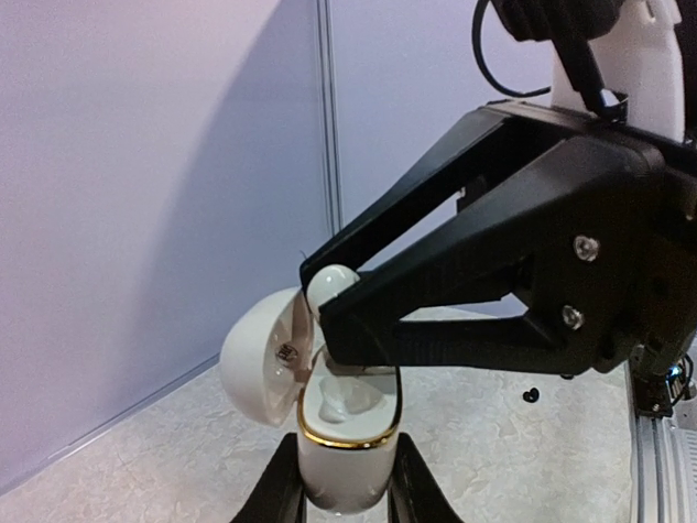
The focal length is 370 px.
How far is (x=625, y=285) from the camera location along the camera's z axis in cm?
7.3

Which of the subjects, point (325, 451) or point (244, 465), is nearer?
point (325, 451)

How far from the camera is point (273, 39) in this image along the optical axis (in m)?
0.709

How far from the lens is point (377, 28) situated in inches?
30.17

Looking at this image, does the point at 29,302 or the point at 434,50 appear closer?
the point at 29,302

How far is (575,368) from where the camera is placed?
9.0cm

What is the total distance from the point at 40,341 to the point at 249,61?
63.4 cm

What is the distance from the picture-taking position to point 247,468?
0.430 metres

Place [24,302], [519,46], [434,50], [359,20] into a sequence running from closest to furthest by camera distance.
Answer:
[24,302], [519,46], [434,50], [359,20]

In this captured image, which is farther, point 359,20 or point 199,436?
point 359,20

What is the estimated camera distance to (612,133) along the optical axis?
0.248 feet

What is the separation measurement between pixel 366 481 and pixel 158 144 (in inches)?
24.16

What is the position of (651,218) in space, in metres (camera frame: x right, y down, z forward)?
(0.069, -0.009, 0.065)

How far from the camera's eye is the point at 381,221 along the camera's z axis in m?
0.096

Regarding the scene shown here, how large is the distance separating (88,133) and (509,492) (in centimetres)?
73.8

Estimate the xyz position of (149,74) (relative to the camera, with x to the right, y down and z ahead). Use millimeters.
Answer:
(-322, -302, 495)

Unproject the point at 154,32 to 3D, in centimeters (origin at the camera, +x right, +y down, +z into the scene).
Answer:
(-31.8, -37.6, 48.0)

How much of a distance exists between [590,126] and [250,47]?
0.753 meters

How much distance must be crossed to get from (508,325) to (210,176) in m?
0.649

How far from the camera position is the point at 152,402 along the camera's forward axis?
0.556 m

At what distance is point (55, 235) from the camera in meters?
0.415

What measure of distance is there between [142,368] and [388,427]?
0.630 metres

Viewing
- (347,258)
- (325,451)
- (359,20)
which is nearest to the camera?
(325,451)
